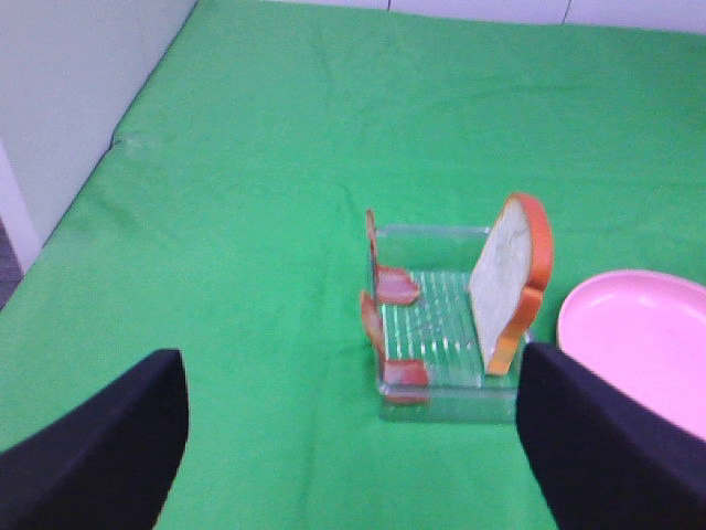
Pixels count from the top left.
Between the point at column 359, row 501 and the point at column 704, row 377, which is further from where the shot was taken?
the point at column 704, row 377
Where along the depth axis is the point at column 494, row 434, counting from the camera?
~44.3 cm
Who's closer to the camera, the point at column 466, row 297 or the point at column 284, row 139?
the point at column 466, row 297
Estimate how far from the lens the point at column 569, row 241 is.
~63.7 cm
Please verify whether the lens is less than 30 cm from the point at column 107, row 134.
no
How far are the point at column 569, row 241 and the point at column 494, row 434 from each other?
~28.5 cm
